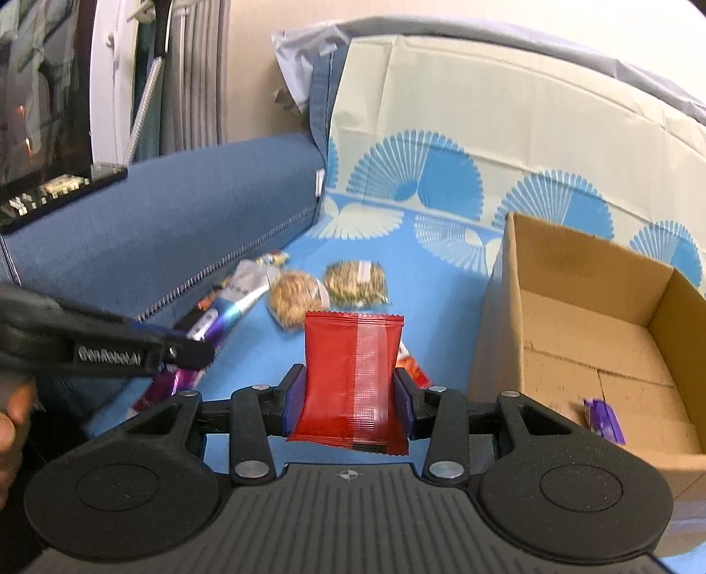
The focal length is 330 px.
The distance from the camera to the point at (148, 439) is 2 in.
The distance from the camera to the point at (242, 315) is 9 in.
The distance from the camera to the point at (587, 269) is 14 in.
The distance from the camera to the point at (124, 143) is 31 in.
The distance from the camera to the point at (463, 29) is 19 in.
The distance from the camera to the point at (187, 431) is 3 in.
